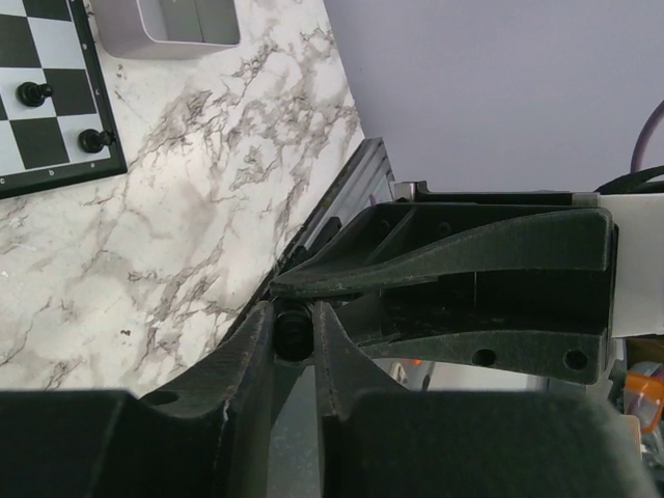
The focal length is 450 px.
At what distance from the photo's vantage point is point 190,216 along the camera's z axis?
1.413 ft

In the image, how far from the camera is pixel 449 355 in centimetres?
17.7

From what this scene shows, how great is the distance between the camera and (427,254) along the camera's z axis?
16.7 centimetres

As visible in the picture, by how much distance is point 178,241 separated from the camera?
0.419 meters

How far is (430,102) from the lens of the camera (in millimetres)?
722

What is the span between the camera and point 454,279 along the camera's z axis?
199 mm

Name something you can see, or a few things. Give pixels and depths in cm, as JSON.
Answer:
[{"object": "grey tin lid", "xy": [167, 25], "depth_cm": 40.0}, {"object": "dark knob", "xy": [293, 334], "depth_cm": 13.9}]

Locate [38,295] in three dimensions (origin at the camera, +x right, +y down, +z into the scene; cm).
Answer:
(-20.7, 3.3, 30.8)

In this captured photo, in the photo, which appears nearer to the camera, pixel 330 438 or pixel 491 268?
pixel 330 438

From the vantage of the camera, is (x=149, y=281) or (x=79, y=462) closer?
(x=79, y=462)

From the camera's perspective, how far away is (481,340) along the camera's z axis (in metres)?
0.176

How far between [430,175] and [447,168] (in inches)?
1.38

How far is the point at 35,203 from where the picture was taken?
0.305 m

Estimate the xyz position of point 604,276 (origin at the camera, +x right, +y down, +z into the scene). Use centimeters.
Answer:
(10.2, 1.0, 17.1)

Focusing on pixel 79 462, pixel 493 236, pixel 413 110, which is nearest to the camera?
pixel 79 462

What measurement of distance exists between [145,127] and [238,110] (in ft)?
0.421

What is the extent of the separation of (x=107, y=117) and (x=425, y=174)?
1.920ft

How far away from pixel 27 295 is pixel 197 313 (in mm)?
162
